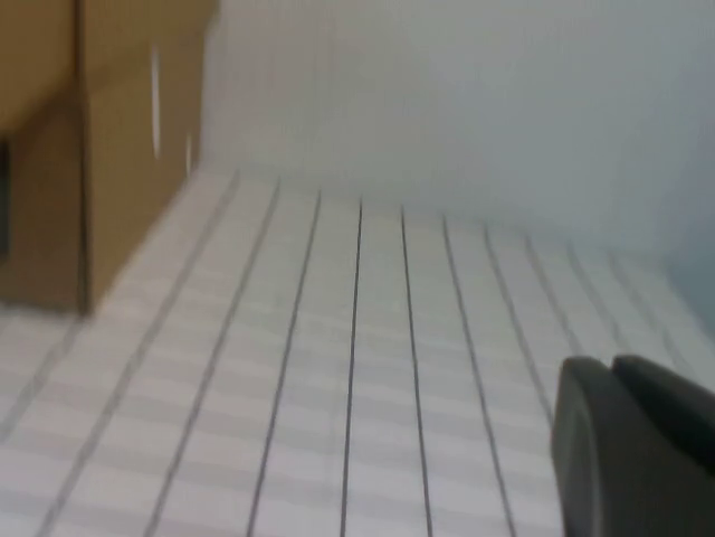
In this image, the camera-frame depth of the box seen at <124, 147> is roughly 51 cm.
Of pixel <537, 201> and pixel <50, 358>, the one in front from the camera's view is pixel <50, 358>.
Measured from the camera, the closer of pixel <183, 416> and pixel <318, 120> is pixel <183, 416>.
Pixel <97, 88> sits 45 cm from the camera.
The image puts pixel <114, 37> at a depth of 47 cm.
